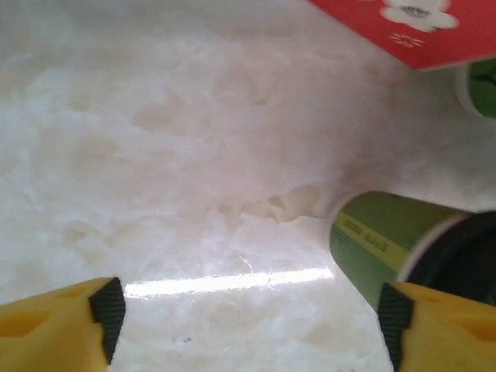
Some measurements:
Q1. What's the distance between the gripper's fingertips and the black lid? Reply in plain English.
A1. From the end effector fingertips to the black lid it is 9 centimeters.

